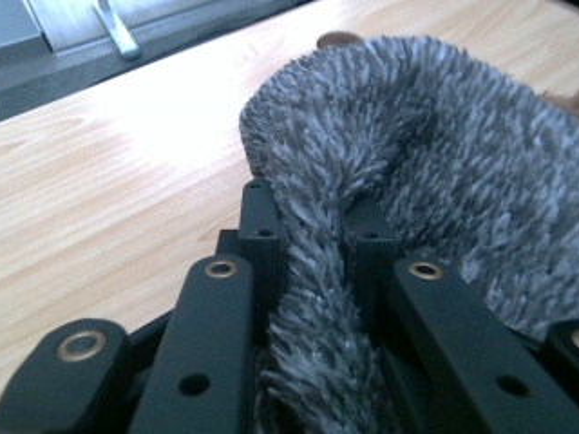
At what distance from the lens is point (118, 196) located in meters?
0.289

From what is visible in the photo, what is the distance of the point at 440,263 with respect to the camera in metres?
0.080

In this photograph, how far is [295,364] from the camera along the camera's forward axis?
0.077 metres

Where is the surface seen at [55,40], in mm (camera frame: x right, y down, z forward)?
(-896, -675, 1452)

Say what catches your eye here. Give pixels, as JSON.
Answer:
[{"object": "fabric", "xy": [453, 181]}]

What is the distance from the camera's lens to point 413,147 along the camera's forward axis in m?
0.128

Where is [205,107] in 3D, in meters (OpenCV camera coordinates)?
(-0.075, -0.098, 0.346)

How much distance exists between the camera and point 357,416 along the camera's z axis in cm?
7.3

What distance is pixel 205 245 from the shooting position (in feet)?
0.871

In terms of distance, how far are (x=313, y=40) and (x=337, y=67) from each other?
0.313 m

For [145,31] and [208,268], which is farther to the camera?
[145,31]

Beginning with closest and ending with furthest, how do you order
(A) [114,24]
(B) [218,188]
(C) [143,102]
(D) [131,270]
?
1. (D) [131,270]
2. (B) [218,188]
3. (C) [143,102]
4. (A) [114,24]

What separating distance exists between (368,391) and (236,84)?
33.6 centimetres

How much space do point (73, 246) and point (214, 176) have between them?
111 mm

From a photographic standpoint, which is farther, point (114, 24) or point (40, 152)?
point (114, 24)

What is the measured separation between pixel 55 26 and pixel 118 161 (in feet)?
5.188

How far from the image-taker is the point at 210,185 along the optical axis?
29.5 cm

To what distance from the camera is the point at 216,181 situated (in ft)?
0.975
